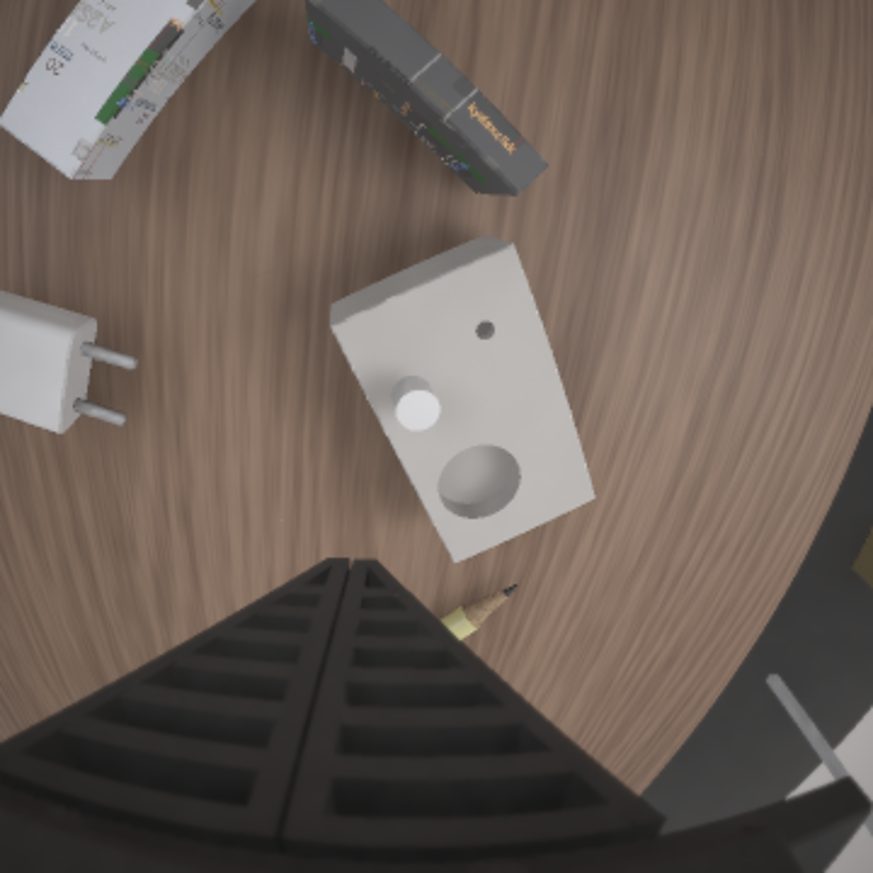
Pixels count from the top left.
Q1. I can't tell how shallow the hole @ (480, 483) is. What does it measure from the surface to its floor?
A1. 0.8 cm.

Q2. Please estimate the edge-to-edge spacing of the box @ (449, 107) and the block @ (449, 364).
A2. 1.3 cm.

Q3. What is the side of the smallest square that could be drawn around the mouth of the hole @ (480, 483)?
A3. 2.5 cm.

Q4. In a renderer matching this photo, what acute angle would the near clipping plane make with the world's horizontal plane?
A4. 28 deg.

